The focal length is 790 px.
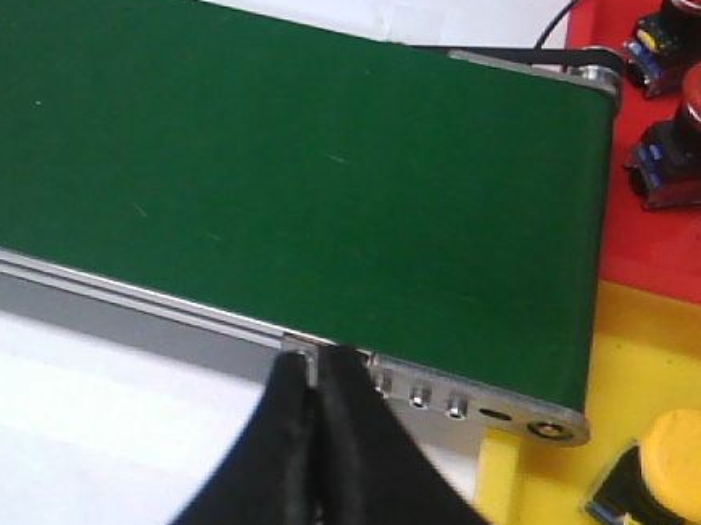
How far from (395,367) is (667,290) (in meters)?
0.140

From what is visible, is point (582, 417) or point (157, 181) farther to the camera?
point (157, 181)

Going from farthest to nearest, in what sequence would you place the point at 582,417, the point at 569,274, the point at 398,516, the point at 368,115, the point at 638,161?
the point at 638,161 → the point at 368,115 → the point at 569,274 → the point at 582,417 → the point at 398,516

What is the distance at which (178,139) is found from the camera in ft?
1.088

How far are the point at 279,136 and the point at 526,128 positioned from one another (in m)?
0.107

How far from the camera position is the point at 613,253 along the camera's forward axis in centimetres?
39.8

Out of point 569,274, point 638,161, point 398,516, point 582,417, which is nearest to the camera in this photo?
point 398,516

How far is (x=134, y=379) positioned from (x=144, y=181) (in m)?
0.093

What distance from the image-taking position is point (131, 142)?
0.329m

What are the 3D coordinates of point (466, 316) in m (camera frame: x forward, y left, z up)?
(0.304, -0.043, -0.020)

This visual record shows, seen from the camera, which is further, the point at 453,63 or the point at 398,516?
the point at 453,63

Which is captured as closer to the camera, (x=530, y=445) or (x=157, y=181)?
(x=157, y=181)

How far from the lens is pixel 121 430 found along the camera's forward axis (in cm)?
34.4

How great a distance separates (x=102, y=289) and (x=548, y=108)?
205 mm

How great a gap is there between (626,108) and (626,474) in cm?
21.4

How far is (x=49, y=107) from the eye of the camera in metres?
0.335

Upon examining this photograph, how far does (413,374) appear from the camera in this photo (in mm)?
292

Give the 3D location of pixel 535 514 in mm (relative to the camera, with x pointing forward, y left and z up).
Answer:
(342, -75, -102)

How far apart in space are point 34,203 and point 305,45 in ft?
0.455

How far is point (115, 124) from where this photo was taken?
13.10 inches

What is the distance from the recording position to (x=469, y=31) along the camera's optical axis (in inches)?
18.22

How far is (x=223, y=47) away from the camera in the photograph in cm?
35.5

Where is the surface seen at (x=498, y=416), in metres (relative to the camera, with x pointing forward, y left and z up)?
(0.300, -0.054, -0.056)
